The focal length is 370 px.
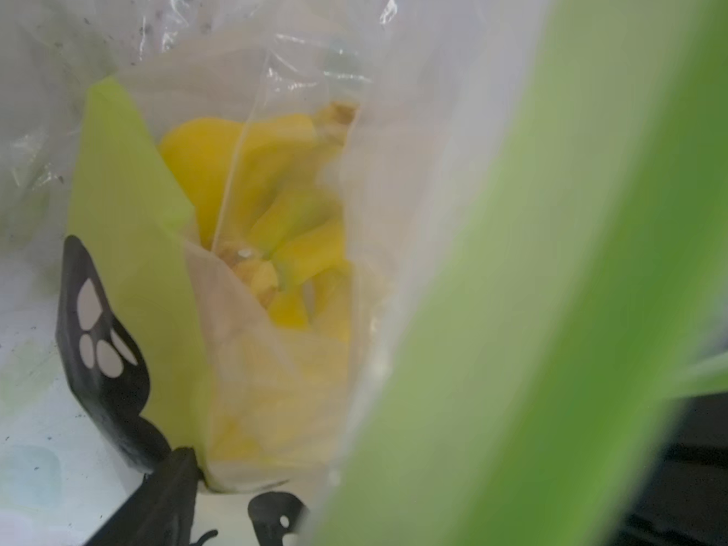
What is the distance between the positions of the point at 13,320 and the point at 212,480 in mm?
108

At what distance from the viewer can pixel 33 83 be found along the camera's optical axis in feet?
0.412

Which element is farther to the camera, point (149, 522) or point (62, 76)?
point (62, 76)

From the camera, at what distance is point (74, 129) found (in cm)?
13.6

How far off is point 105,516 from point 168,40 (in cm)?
20.7

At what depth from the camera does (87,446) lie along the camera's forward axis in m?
0.157

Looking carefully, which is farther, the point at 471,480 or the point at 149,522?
the point at 471,480

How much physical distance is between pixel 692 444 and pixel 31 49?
240 mm

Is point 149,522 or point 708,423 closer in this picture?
point 149,522

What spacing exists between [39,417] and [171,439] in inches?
3.82

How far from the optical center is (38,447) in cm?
14.5

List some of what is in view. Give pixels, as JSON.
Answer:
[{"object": "green strip", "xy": [531, 284]}, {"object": "yellow banana", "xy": [293, 215]}]

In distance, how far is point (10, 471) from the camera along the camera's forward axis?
0.459 ft

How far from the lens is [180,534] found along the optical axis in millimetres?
85

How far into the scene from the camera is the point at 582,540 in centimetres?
9.7

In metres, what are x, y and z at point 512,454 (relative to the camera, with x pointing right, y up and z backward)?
(0.041, -0.047, -0.108)

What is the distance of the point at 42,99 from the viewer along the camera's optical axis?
0.421ft

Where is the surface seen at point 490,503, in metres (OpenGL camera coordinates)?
(0.028, -0.048, -0.087)
